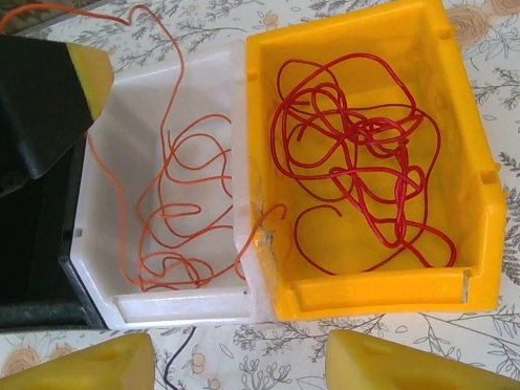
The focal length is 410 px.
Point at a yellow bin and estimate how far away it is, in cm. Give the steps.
Pixel: (407, 31)
Edge pixels: (368, 8), (382, 312)
Apparent size = √((382 - 368)² + (312 - 8)²) = 304 px
Physical size ≈ 18.0 cm
Distance = focal length · physical size / apparent size = 410 · 18.0 / 304 = 24.3 cm
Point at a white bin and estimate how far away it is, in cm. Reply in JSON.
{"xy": [125, 134], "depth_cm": 32.2}
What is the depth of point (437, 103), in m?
0.242
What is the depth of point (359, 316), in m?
0.262
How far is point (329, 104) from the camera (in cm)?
31.1
